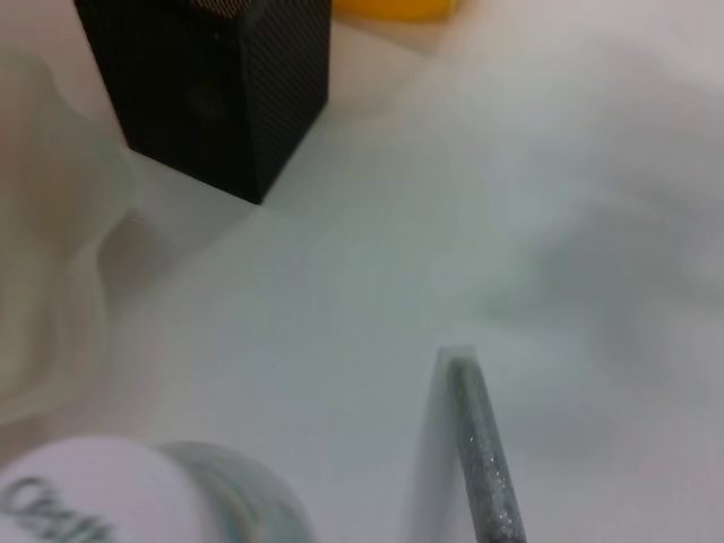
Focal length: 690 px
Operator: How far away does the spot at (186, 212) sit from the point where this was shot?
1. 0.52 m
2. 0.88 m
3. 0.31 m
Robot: 3
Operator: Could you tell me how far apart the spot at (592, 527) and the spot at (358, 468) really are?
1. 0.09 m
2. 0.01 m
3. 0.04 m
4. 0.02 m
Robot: 1
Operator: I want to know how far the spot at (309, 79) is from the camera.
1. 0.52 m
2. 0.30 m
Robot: 2
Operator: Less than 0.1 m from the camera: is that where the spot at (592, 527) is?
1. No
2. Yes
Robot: 1
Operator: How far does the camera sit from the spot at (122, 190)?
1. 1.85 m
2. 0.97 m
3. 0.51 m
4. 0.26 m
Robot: 4
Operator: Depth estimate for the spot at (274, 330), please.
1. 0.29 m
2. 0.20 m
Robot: 1
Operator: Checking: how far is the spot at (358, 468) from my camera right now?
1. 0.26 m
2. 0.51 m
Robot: 1
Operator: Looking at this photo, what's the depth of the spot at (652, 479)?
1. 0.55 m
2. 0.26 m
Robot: 2
